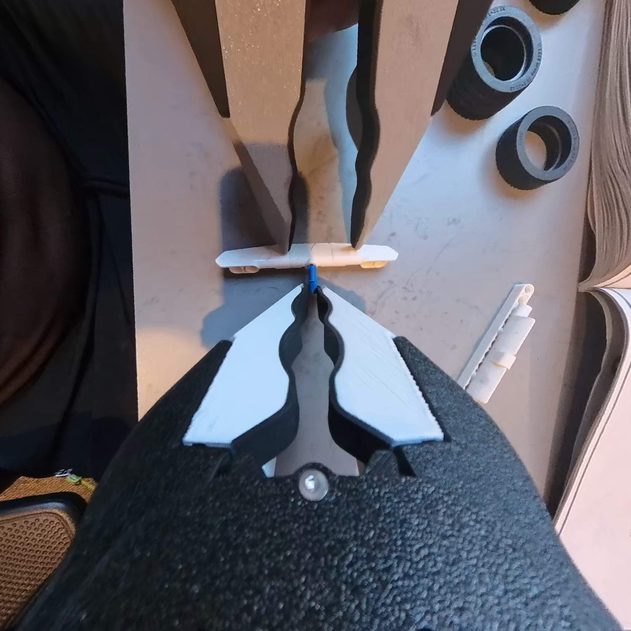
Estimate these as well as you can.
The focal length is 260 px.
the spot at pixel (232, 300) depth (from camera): 15.0 cm
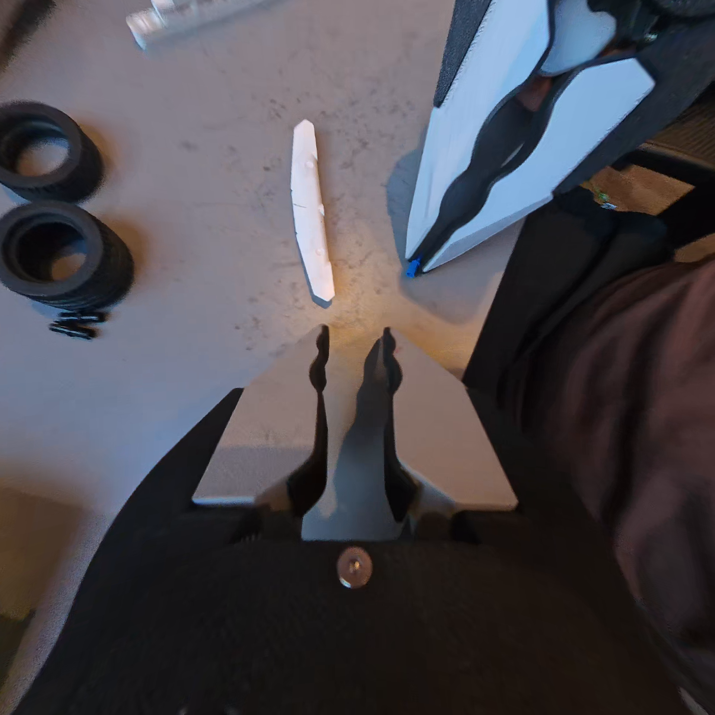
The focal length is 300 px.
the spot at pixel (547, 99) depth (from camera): 11.8 cm
